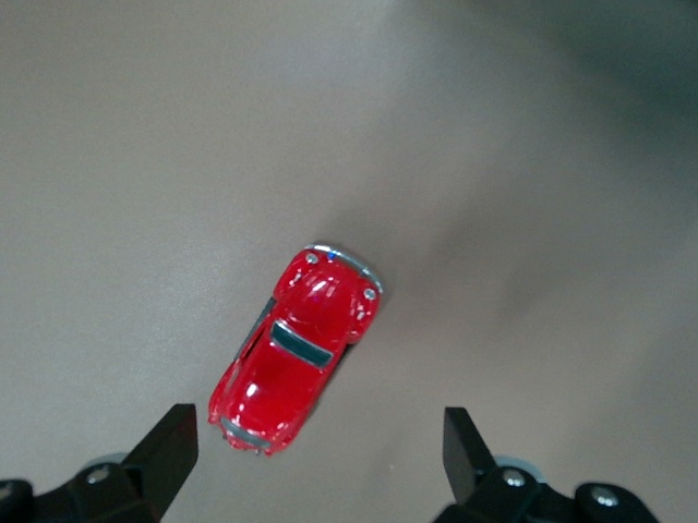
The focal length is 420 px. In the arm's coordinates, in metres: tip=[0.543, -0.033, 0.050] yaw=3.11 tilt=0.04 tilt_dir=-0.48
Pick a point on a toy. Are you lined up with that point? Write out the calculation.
Toy: pixel (319, 313)
Spot straight below the gripper: (330, 384)
Error right in the image ≈ -0.005 m
Error up in the image ≈ 0.033 m
Image right, in the arm's axes = (cos(yaw), sin(yaw)) = (cos(3.11), sin(3.11)) = (-1.000, 0.032)
Image up, in the arm's axes = (-sin(yaw), cos(yaw)) = (-0.032, -1.000)
Move = error right · image right + error up · image up = -0.005 · (-1.000, 0.032) + 0.033 · (-0.032, -1.000) = (0.004, -0.033) m
Target = tip + move = (0.543, -0.033) + (0.004, -0.033) = (0.547, -0.066) m
Length of the move = √(0.004² + (-0.033)²) = 0.033 m
Lined up (within 0.02 m)? 0.033 ≥ 0.02, so no
